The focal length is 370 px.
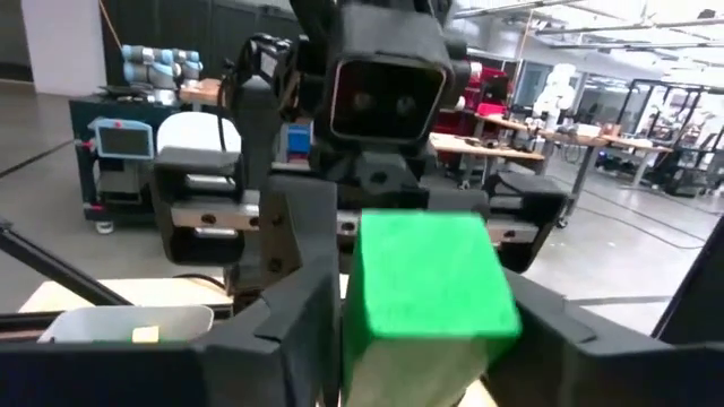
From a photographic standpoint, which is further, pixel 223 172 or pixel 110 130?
pixel 110 130

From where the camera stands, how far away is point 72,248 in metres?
2.32

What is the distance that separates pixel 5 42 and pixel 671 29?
8.95 metres

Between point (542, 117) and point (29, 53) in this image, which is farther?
point (29, 53)

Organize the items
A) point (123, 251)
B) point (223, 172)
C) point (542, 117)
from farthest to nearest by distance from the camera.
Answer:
point (542, 117) → point (123, 251) → point (223, 172)

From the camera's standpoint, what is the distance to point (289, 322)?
0.07 metres

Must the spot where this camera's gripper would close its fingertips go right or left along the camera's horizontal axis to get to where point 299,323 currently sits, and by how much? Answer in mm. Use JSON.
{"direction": "left", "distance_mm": 23}

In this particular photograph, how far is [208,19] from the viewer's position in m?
3.70

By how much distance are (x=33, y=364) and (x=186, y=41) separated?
4.40m

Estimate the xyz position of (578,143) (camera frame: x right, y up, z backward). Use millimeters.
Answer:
(2206, 633, -3731)

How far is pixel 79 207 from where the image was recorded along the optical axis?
2813 millimetres

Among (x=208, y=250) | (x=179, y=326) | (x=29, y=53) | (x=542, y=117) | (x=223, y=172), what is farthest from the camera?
(x=29, y=53)

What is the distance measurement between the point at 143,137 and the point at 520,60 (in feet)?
15.91

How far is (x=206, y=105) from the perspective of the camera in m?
2.36

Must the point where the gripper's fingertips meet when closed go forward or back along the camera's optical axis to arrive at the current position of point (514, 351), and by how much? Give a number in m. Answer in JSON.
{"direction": "back", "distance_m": 0.036}

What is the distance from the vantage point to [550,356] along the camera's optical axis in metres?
0.06

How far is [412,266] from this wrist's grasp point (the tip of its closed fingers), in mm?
39

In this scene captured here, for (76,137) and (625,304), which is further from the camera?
(625,304)

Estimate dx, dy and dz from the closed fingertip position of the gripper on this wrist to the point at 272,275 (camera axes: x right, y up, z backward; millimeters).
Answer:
(-50, -12, -49)

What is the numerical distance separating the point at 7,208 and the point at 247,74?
10.887 feet

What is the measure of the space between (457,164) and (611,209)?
6.953 ft

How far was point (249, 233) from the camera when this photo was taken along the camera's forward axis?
17.7 cm

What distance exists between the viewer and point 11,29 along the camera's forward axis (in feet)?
15.27

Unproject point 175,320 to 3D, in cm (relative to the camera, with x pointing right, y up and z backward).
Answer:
(-28.3, -17.5, -54.5)

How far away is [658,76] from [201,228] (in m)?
6.92

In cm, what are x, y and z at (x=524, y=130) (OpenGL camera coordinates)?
(167.3, 77.2, -380.1)

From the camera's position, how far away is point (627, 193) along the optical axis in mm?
5472
